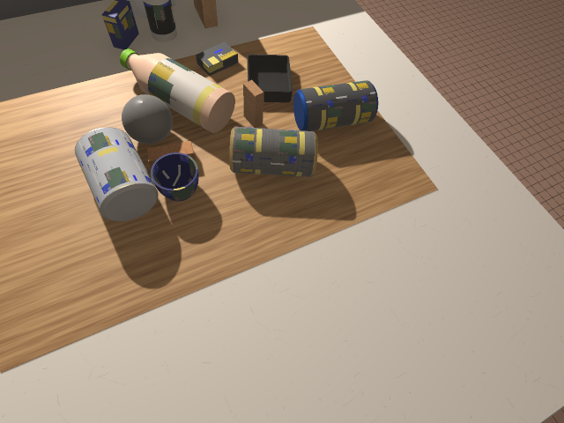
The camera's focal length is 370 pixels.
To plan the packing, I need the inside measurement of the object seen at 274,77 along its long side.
roughly 9 centimeters
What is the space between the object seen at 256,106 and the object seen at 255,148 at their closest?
roughly 4 centimeters
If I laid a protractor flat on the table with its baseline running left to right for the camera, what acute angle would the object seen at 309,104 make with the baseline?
roughly 15 deg
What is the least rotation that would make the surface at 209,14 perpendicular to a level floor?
roughly 0 deg
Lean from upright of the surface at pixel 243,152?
roughly 46 deg
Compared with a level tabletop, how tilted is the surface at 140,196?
roughly 90 deg
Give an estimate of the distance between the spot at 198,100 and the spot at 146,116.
roughly 8 centimeters
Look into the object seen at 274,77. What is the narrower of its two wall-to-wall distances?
roughly 7 centimeters
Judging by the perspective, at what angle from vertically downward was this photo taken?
roughly 29 deg
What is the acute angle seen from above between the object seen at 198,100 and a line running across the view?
roughly 34 deg
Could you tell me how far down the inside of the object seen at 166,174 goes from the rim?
roughly 4 centimeters
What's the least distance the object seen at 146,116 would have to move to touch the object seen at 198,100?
roughly 1 centimeter
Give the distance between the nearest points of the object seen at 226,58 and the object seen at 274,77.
roughly 2 centimeters
